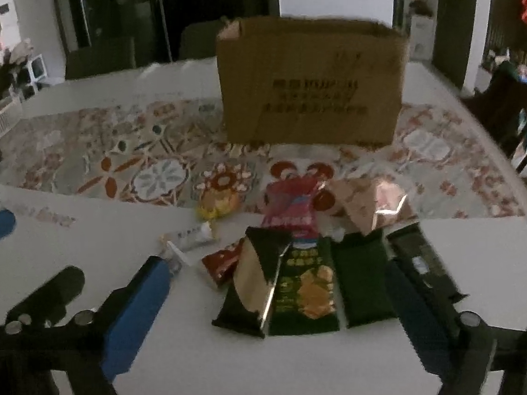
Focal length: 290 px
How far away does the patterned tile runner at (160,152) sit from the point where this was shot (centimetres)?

Roughly 39.2 centimetres.

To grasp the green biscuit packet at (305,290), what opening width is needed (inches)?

About 1.8 inches.

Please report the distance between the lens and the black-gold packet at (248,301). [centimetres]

Roughly 19.8 centimetres from the viewpoint.

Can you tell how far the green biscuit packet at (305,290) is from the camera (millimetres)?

Looks like 206 millimetres.

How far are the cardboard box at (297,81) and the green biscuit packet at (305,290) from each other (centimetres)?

roughly 23.1 centimetres

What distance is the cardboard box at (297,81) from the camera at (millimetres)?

The depth is 324 millimetres.

